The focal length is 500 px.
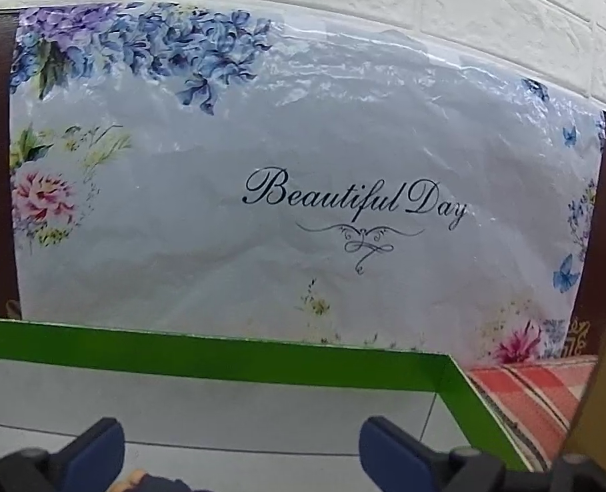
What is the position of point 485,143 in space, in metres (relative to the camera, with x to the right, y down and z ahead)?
(0.137, -0.080, 0.353)

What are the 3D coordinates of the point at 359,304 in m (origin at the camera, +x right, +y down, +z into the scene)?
(0.042, 0.042, 0.360)

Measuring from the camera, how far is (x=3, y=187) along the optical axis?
28.2cm

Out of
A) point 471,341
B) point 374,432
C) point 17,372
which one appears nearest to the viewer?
point 374,432

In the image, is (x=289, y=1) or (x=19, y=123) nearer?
(x=19, y=123)

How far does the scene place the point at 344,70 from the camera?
12.48 inches

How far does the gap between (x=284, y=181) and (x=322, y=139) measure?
3.8cm

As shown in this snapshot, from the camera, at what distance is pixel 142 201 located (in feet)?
1.01

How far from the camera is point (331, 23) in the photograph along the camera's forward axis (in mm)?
316

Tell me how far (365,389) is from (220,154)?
0.564 ft

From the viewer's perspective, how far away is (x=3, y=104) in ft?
0.89

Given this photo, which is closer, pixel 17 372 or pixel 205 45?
pixel 17 372

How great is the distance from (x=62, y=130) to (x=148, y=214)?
79 mm

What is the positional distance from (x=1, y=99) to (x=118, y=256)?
0.441 feet

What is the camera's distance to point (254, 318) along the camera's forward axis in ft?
1.14

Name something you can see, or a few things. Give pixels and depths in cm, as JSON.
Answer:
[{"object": "floral plastic bag", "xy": [303, 186], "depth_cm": 32.9}]

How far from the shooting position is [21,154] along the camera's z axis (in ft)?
0.91

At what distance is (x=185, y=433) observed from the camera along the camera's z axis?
0.729 feet
